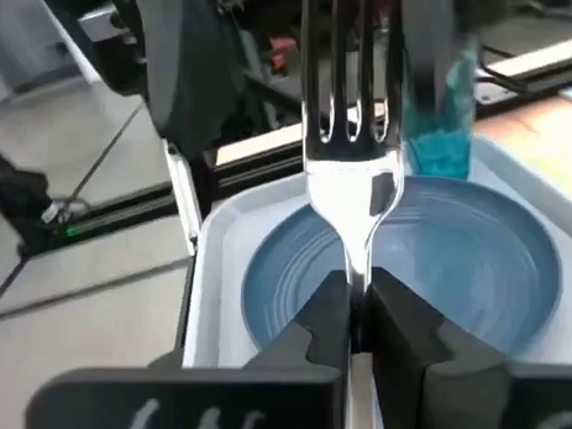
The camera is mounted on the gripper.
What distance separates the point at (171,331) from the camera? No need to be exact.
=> 1.57 m
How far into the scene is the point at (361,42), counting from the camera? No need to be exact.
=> 0.09 m
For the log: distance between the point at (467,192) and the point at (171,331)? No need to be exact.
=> 1.43 m
